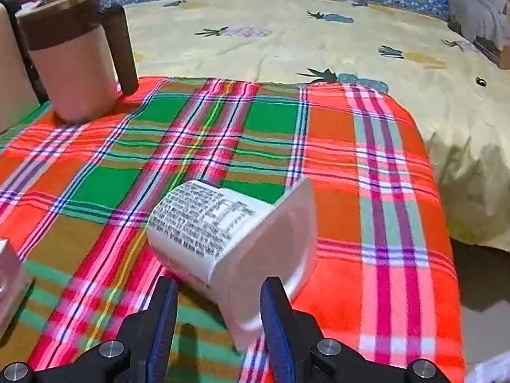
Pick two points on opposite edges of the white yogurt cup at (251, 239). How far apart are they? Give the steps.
Real size: about 7.2 cm
Endpoints: (200, 181), (298, 292)
Size in pixels = sqrt((298 - 200)^2 + (292 - 181)^2) = 148 px
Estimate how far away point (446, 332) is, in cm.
12.5
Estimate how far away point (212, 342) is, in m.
0.142
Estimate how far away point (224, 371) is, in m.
0.131
